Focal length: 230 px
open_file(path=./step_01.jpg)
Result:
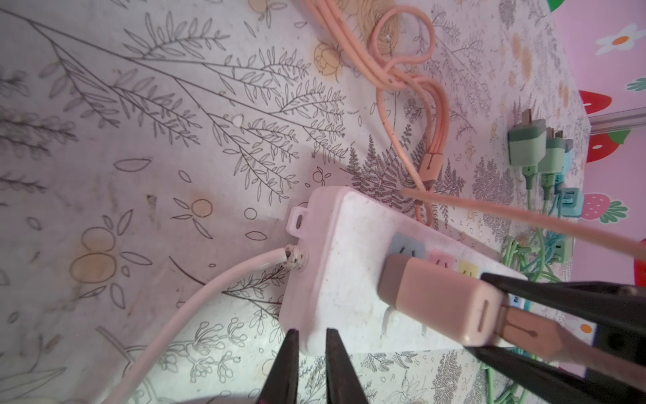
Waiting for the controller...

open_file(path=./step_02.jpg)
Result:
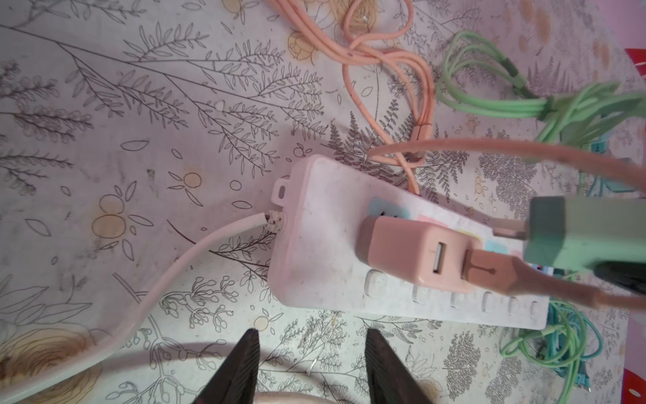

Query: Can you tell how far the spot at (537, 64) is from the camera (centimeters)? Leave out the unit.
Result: 27.7
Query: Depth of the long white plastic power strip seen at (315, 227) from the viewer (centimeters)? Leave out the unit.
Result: 12.2
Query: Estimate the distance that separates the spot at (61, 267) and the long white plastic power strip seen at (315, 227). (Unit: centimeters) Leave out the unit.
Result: 11.8
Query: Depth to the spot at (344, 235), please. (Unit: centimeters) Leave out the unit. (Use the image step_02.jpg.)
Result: 13.0
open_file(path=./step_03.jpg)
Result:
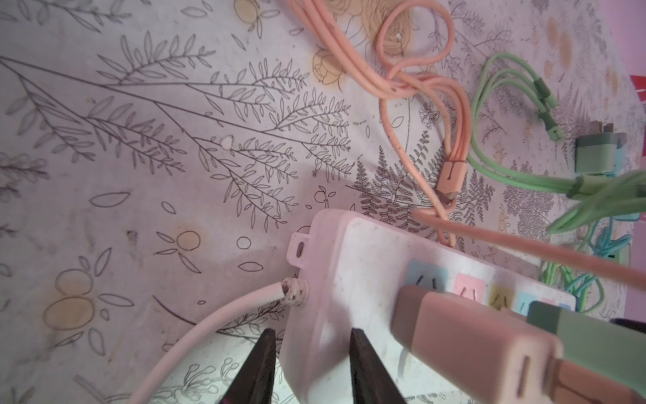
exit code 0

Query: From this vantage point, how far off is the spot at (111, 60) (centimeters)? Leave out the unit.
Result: 8.1
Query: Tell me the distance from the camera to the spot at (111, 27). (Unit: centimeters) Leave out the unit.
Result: 8.0
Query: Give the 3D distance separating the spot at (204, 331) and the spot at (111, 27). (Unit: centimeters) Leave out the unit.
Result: 11.0
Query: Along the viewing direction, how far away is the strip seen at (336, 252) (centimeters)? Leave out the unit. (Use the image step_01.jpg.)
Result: 10.8
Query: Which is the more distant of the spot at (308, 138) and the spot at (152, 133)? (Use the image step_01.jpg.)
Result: spot at (308, 138)
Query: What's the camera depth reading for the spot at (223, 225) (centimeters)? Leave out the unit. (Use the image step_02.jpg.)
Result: 13.1
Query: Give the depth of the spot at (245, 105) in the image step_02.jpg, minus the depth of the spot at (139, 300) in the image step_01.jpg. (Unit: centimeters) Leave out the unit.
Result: 4.2
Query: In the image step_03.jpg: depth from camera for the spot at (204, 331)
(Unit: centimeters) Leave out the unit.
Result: 9.0
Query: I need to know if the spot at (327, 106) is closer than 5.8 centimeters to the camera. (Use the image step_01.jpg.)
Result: no
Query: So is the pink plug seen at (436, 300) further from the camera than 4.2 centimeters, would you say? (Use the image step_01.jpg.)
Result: yes
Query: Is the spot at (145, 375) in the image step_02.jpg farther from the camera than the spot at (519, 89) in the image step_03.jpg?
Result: no
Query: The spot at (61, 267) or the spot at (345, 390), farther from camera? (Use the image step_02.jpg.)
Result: spot at (345, 390)
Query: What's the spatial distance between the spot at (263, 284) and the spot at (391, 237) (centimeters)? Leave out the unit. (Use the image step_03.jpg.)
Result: 6.5
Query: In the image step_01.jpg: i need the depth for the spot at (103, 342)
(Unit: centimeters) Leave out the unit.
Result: 8.7
